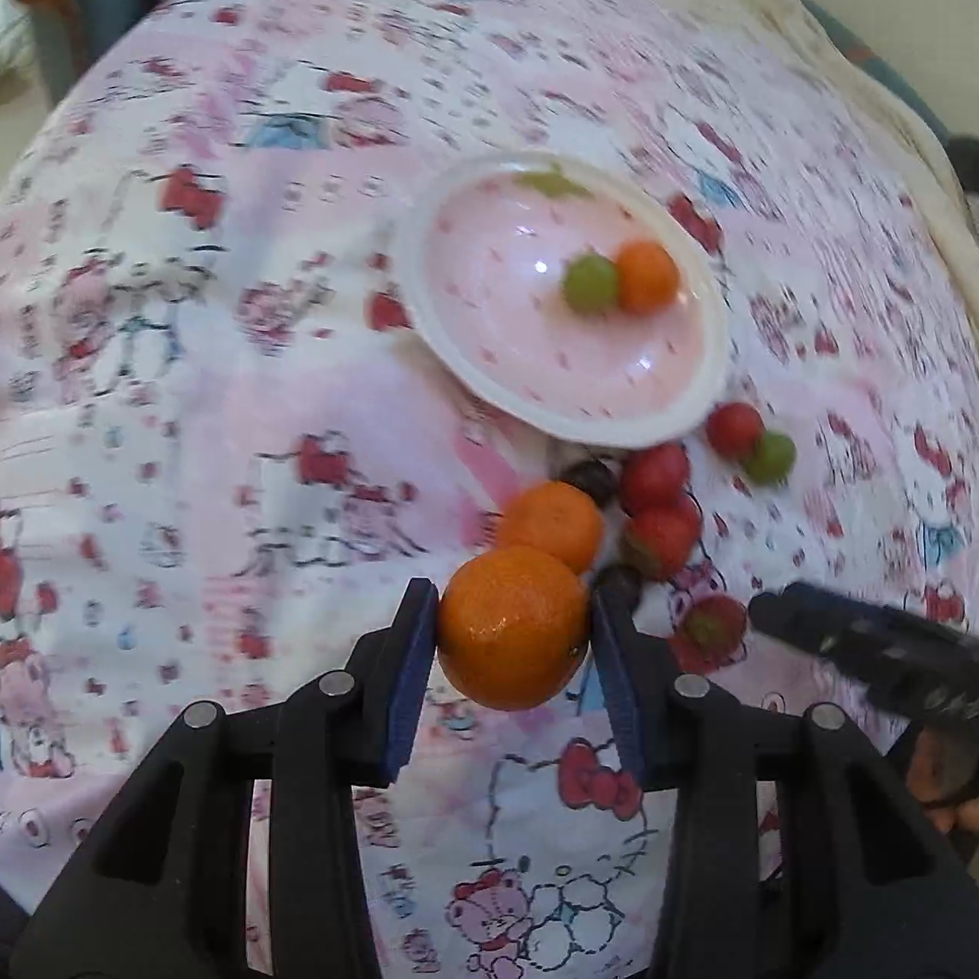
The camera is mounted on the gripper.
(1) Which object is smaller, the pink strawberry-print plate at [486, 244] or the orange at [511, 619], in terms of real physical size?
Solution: The orange.
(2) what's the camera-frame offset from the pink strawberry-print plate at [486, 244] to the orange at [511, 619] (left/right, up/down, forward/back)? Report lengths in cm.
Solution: 1.5 cm right, 16.4 cm down, 14.3 cm back.
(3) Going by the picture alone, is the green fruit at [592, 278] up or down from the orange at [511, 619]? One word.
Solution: Up.
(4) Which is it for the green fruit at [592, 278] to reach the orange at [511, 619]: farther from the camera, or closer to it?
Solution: Closer.
